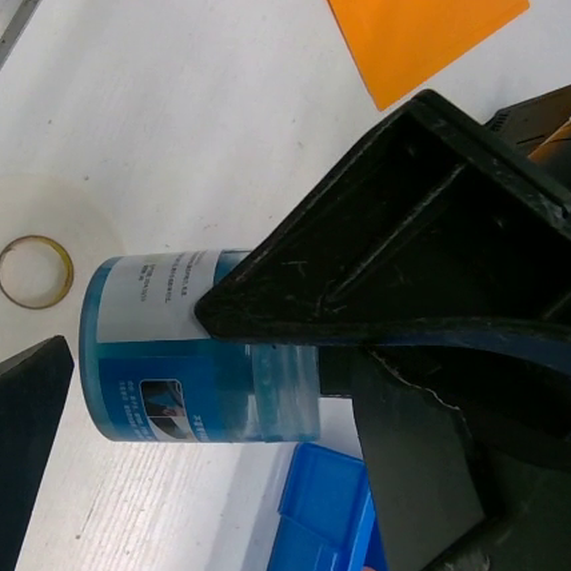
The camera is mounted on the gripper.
Which direction, left or right, would the roll seen at [18, 247] travel in this view if relocated to the gripper's other side?
Right
Measuring sideways from the roll seen at [18, 247], which edge of the frame, right or left, could a ruler reach only in the longest distance?
Right
